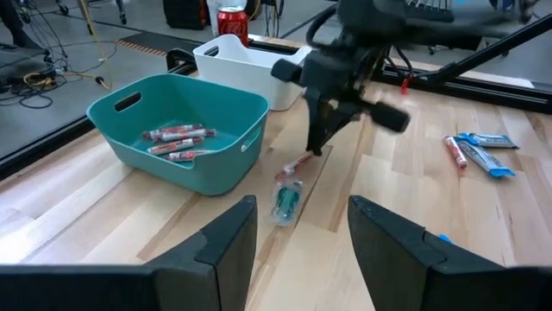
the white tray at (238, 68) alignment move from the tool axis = 7.9 centimetres left, 3.6 centimetres up
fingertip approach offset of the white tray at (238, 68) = 39.8 centimetres
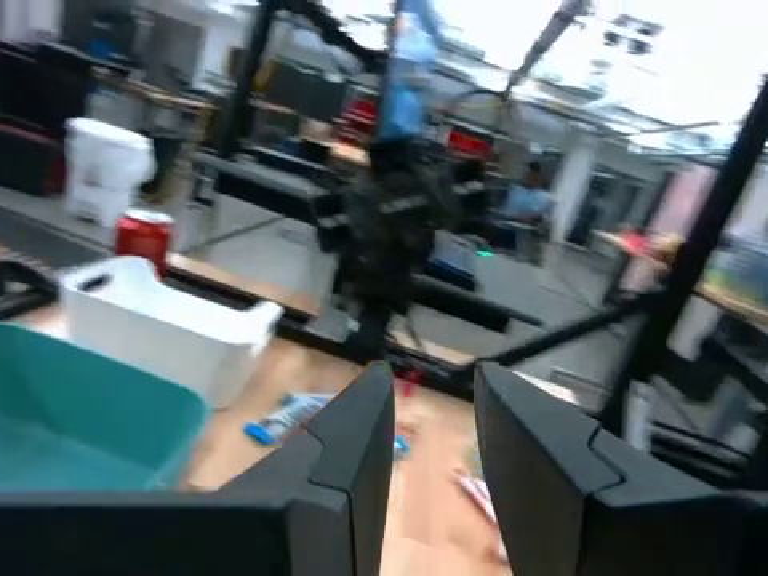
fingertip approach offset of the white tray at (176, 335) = 34.1 centimetres
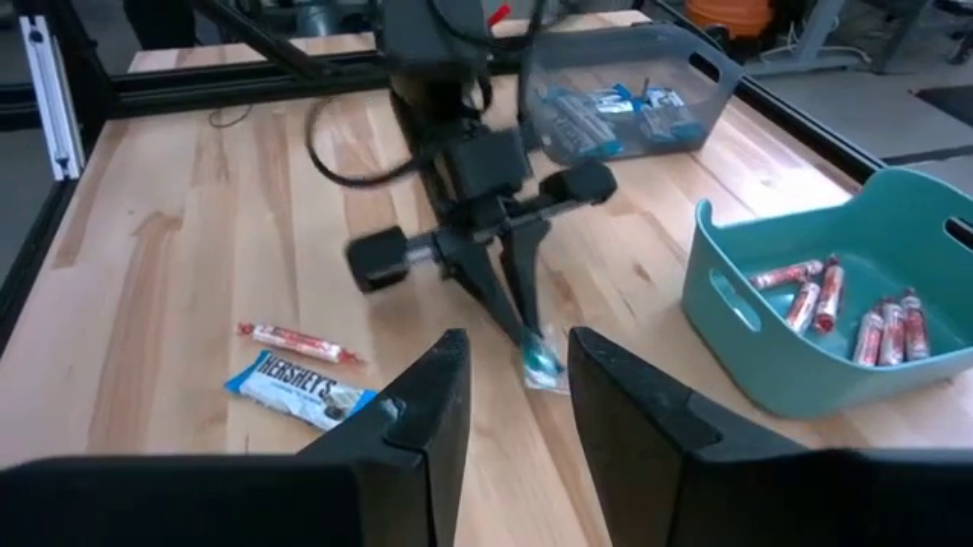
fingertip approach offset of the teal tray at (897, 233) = 26.4 centimetres
